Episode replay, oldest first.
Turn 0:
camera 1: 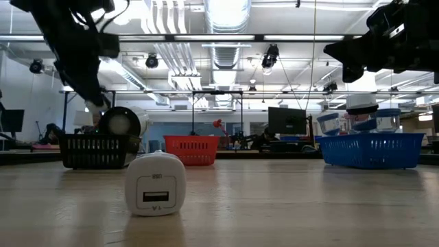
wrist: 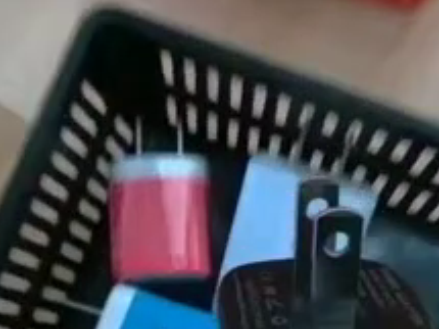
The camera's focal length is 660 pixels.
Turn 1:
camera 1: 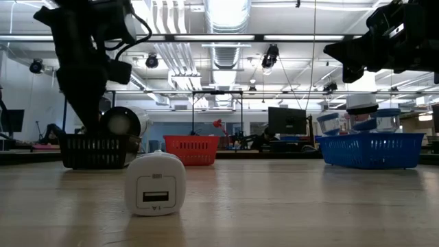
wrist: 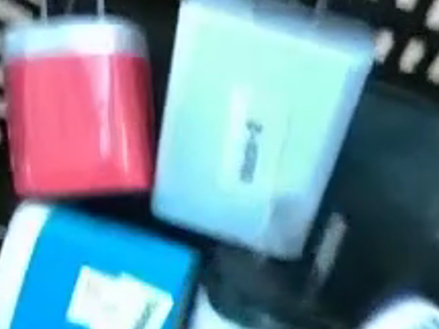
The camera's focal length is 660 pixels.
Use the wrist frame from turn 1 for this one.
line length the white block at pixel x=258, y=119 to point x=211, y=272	3.2 cm
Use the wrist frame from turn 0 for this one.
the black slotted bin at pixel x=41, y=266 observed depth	18.7 cm
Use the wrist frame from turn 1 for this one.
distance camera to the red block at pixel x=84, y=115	13.5 cm
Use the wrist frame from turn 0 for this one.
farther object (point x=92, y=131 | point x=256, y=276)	Point x=92, y=131
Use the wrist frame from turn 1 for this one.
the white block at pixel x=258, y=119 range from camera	12.8 cm
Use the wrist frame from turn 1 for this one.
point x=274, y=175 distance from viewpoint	12.9 cm
